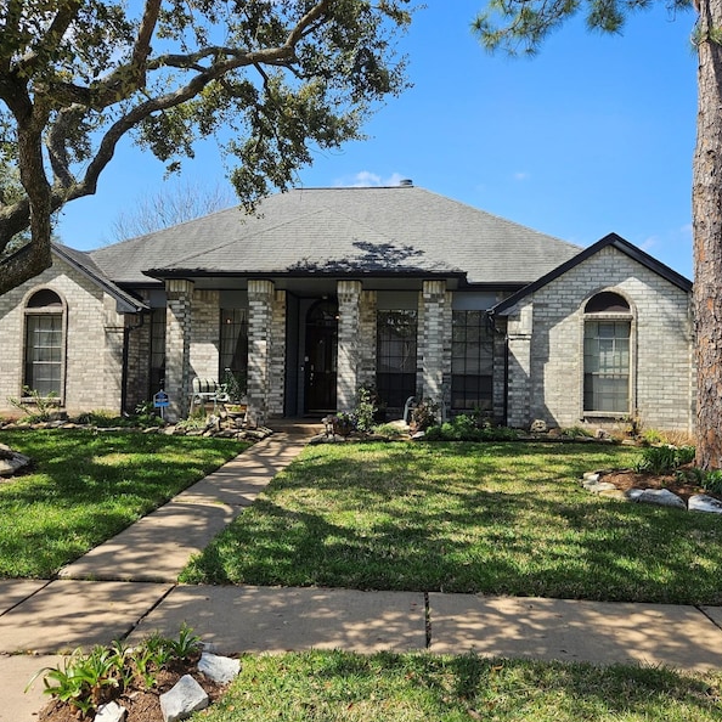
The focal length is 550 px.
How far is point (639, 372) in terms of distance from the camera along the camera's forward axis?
12059 mm

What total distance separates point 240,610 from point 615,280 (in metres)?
11.3

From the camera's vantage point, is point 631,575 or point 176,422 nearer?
point 631,575

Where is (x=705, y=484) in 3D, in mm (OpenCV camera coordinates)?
(4259, 1526, 6719)

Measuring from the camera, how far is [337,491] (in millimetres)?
6762

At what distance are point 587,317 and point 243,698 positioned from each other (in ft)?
37.7

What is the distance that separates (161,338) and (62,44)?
9.19m

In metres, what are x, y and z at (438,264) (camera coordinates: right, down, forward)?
(1.74, -2.17, 12.41)

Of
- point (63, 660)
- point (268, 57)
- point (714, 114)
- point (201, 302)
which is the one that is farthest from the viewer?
point (201, 302)

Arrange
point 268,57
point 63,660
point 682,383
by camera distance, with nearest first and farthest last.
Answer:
point 63,660, point 268,57, point 682,383

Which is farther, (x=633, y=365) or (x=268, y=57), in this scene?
(x=633, y=365)

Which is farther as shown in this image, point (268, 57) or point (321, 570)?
point (268, 57)

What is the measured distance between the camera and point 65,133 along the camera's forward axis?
383 inches

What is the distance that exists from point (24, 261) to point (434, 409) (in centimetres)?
797

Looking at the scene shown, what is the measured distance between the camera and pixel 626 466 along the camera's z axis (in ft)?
27.8

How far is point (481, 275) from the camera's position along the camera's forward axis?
44.7ft

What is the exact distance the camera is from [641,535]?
5.09m

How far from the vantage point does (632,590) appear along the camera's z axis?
12.7ft

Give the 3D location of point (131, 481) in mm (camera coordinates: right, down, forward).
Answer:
(-2910, 1539, 7026)

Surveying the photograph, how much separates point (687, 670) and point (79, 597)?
3.80 metres

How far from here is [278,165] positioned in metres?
13.3

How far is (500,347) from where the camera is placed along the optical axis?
13874mm

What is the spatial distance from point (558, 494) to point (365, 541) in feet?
10.2
